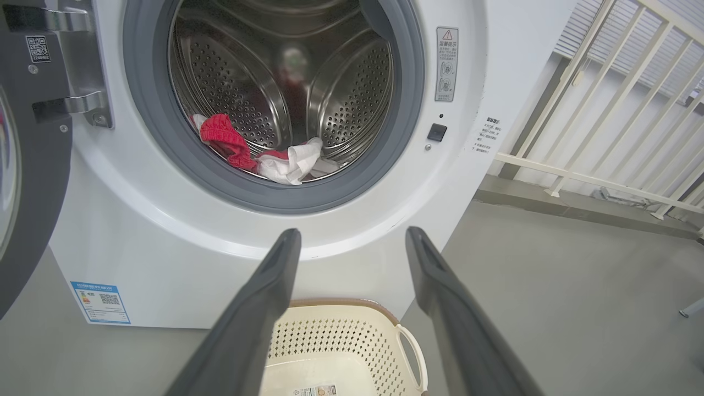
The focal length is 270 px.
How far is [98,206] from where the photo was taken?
1.033 feet

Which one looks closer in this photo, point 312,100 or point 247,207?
point 247,207

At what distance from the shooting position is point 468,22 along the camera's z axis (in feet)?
0.906

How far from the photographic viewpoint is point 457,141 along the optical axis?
0.350 meters

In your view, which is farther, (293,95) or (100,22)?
(293,95)

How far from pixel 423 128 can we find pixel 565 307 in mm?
855

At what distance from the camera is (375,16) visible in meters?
0.284

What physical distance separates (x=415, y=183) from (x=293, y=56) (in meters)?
0.384

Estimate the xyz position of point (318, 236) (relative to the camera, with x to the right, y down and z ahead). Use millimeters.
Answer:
(-51, 70, 415)

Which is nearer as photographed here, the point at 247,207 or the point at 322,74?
the point at 247,207

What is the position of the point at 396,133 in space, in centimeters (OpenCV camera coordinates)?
(5.8, -7.5, 34.0)

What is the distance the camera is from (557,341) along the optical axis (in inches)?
26.76

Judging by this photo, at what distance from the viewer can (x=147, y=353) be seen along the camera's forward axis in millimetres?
442

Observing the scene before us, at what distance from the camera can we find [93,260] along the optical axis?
14.21 inches

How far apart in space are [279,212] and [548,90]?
1.358 metres

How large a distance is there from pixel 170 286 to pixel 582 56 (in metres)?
1.607

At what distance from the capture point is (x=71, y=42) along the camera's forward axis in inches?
8.72

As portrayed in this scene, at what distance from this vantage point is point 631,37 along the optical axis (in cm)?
101.4

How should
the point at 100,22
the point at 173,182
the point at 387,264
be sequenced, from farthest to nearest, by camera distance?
1. the point at 387,264
2. the point at 173,182
3. the point at 100,22

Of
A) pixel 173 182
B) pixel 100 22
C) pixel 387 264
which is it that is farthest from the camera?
pixel 387 264

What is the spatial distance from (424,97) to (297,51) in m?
0.349

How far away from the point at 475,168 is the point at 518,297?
65.1cm

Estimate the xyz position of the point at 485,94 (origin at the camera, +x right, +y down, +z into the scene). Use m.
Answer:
(0.161, -0.117, 0.312)
